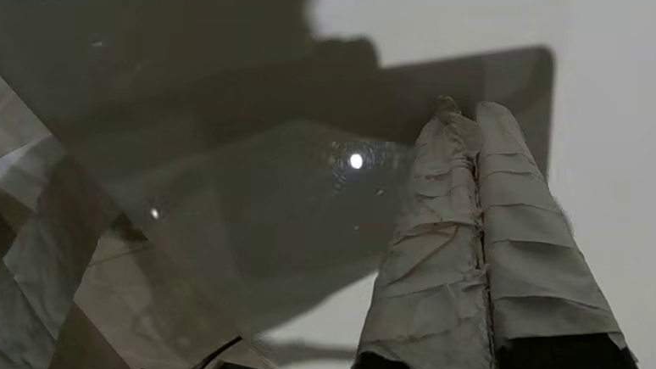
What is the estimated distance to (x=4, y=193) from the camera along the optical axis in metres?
0.682

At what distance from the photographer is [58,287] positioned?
51.3 cm

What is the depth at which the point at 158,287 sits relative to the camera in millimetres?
824

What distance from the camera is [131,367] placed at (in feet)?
2.980

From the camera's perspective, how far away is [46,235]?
50.6 cm

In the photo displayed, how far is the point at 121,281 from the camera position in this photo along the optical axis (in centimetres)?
81.0
